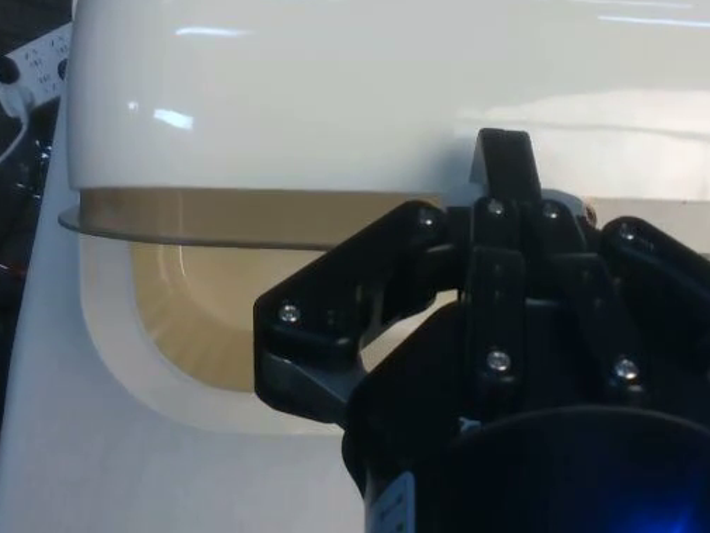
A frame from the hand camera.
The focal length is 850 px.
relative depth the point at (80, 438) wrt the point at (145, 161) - 28.4 centimetres
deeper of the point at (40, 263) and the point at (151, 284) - the point at (40, 263)
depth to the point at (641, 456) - 11.5 centimetres
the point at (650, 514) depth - 10.8 centimetres
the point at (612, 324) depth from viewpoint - 14.4 centimetres
